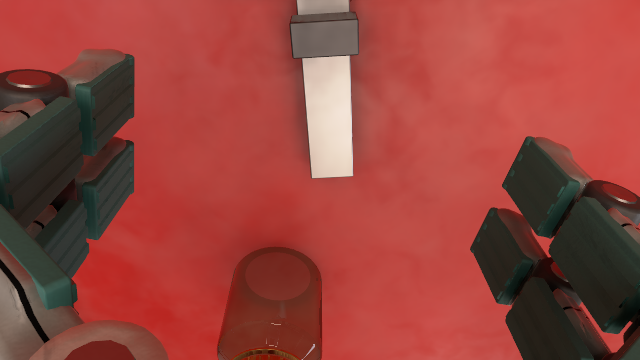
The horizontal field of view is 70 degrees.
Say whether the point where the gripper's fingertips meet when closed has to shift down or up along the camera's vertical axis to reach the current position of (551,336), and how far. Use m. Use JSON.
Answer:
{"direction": "down", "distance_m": 0.045}

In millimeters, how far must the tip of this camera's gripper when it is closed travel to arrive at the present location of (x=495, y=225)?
61

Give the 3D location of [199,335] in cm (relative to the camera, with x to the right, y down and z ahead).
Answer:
(-10.0, 12.9, 37.7)

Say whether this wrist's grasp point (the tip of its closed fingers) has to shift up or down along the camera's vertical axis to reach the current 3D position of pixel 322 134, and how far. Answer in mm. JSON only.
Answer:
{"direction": "up", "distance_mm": 21}

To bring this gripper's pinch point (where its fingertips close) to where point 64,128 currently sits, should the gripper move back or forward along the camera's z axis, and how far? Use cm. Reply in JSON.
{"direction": "back", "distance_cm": 5.3}

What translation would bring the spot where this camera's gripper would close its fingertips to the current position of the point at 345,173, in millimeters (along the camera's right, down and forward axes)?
(14, 2, 125)

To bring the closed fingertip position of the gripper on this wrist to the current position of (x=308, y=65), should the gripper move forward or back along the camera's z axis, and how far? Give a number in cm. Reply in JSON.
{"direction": "forward", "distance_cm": 9.0}

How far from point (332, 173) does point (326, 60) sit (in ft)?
0.23

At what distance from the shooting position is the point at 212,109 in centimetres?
27.1

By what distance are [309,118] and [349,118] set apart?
22 mm

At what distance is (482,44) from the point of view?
9.90 inches

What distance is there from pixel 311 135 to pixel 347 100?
0.03 m

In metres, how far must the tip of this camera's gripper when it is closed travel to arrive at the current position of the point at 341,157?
0.12

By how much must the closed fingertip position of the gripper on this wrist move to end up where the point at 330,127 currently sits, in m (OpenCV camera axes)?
(0.005, -0.024, 0.109)

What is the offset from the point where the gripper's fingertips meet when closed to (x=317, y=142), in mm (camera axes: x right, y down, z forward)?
(-3, -16, 114)

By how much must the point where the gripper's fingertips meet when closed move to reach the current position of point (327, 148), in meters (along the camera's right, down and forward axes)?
(0.003, -0.013, 0.116)

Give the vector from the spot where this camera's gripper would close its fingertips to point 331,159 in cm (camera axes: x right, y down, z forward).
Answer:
(0.6, -0.7, 12.0)

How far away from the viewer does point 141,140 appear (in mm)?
282

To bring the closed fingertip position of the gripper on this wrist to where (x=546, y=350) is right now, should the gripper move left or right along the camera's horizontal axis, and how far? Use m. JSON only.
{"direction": "right", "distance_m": 0.057}

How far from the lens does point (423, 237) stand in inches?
12.72
